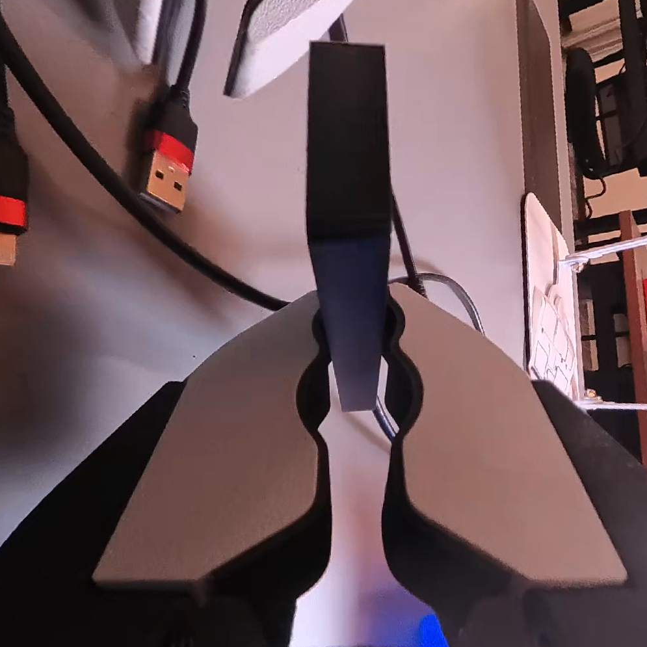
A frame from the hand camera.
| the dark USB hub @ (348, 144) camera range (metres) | 0.065 |
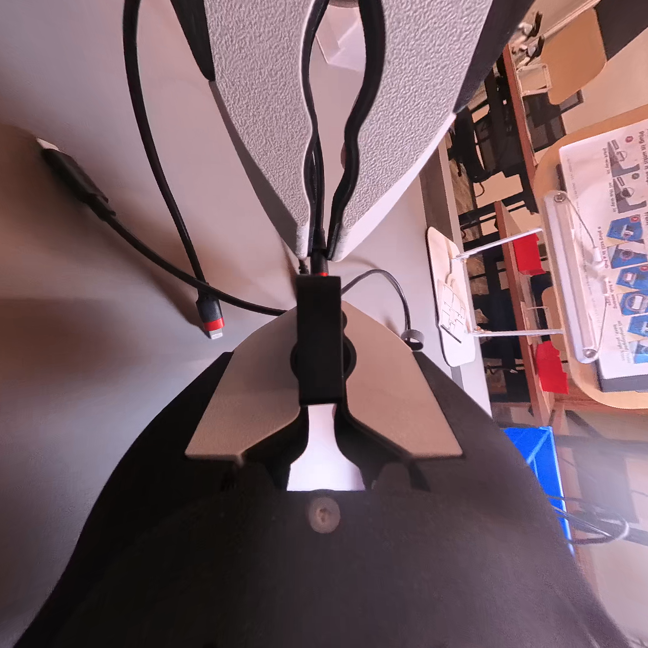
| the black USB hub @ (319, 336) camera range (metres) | 0.062 |
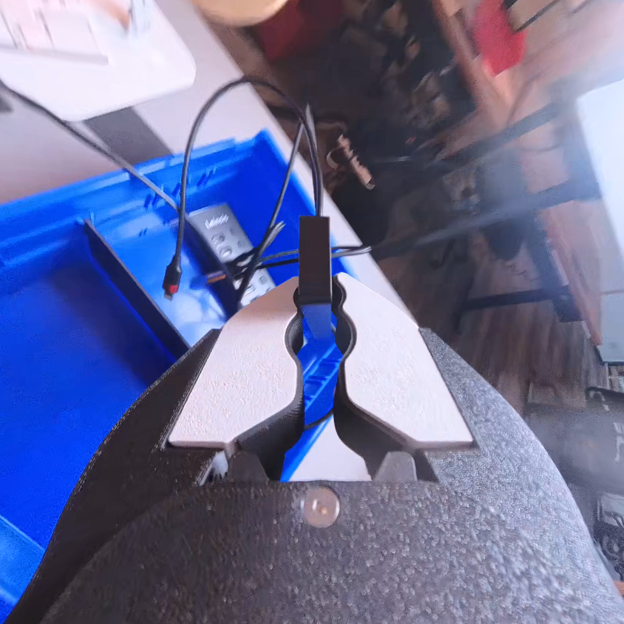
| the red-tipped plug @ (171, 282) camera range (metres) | 0.210 |
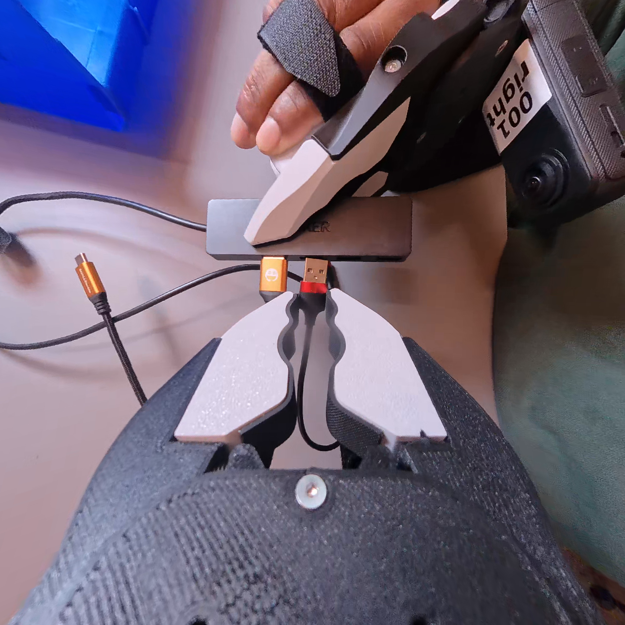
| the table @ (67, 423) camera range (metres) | 0.190 |
